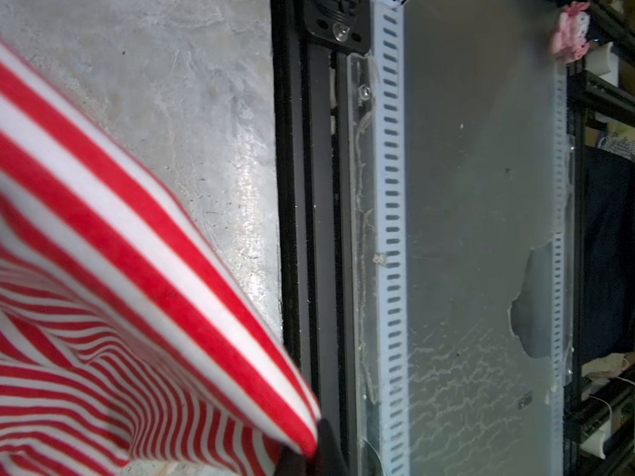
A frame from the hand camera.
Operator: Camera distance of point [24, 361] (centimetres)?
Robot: The depth is 14.2 centimetres.
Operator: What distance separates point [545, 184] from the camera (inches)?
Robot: Approximately 17.7 inches.
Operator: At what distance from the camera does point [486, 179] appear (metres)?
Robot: The depth is 0.374 metres.
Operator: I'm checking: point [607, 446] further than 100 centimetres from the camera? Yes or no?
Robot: No.
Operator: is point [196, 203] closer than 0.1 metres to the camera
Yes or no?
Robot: No.
